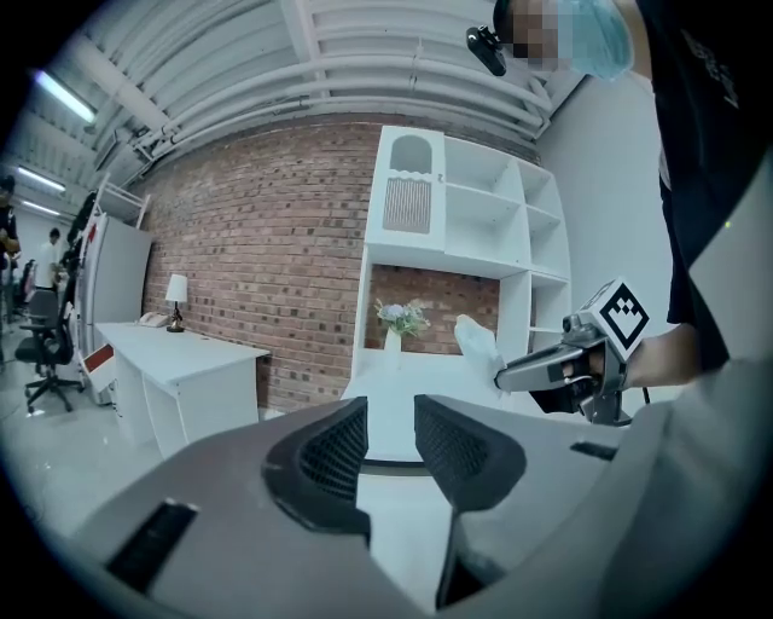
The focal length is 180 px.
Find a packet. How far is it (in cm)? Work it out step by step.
Pixel: (477, 339)
Edges: (466, 361), (496, 341)
Span in the image = √((496 − 466)² + (361 − 341)²) = 36 px
Real span ≈ 4.3 cm
Depth = focal length × real span ÷ span in the image = 180 × 4.3 ÷ 36 = 21.5 cm
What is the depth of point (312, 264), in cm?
96.8
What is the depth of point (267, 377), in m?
0.935
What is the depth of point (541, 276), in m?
0.680
